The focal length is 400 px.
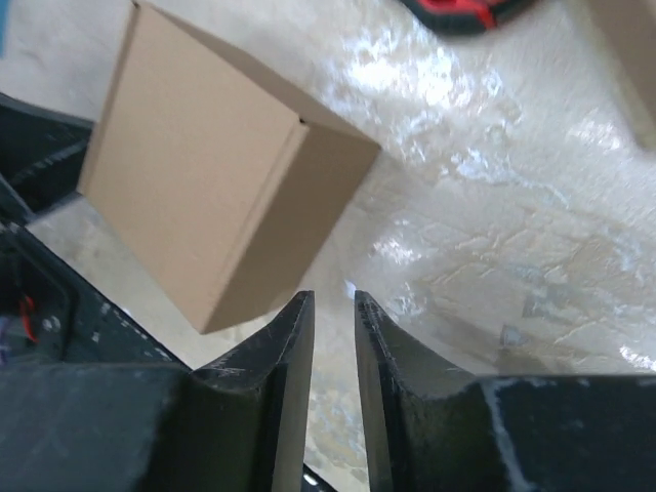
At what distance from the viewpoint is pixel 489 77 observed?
0.521 ft

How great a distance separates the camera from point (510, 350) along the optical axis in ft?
0.536

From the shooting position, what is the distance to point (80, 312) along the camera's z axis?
1.118 ft

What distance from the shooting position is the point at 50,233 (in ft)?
1.201

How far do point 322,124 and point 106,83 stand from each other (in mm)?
244

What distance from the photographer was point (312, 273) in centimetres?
21.3

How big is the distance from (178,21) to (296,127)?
84 mm

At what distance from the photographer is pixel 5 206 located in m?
0.212

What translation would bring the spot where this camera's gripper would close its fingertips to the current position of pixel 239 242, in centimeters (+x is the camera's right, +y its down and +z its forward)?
(-3.6, -2.2, 0.5)

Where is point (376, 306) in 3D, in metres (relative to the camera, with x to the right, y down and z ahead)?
(0.012, 0.017, 0.123)

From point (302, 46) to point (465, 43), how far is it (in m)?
0.084

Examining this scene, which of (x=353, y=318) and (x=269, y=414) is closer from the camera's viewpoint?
(x=269, y=414)

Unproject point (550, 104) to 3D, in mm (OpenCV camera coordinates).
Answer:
(80, -55, 148)

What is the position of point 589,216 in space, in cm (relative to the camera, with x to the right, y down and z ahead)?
(9.2, -1.3, 14.5)

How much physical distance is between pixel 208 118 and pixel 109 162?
0.239ft

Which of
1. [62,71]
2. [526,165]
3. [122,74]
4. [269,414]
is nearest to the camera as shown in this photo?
[269,414]

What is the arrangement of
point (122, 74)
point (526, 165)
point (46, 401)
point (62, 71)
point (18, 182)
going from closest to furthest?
point (46, 401) < point (526, 165) < point (122, 74) < point (18, 182) < point (62, 71)

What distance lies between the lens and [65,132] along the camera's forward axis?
0.748 ft

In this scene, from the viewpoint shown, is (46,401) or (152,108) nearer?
(46,401)

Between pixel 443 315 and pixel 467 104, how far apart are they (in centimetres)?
9.0

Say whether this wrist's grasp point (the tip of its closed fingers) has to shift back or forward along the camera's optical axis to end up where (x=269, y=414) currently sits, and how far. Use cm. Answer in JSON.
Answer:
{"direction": "back", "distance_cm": 7.8}

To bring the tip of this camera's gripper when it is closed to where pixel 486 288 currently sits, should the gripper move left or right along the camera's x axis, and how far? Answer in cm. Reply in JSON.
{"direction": "right", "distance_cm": 6.4}

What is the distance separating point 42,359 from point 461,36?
429 millimetres

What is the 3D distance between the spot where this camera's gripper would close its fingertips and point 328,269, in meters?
0.059

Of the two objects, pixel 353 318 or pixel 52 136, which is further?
pixel 52 136

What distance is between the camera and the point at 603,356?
14.6 cm

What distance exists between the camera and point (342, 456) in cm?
21.3
